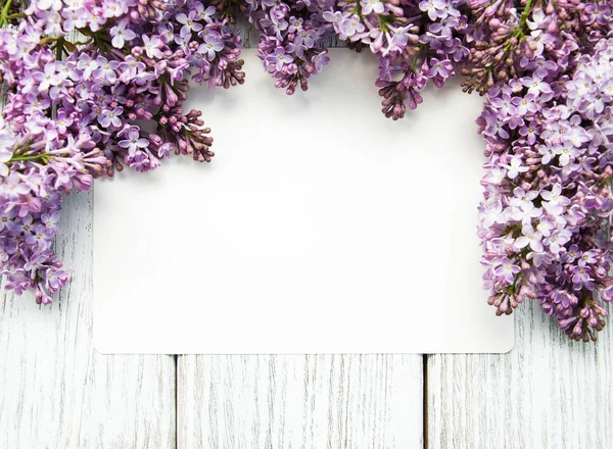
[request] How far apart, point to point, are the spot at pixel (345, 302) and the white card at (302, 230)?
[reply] I get 4.0 cm.
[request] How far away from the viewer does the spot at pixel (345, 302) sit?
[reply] Somewhere near 45.5 cm.
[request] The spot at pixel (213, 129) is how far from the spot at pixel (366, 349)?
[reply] Roughly 12.7 cm in a straight line.
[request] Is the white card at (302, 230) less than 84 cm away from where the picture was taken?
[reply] Yes.
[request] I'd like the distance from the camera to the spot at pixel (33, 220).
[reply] Depth: 43.7 cm.
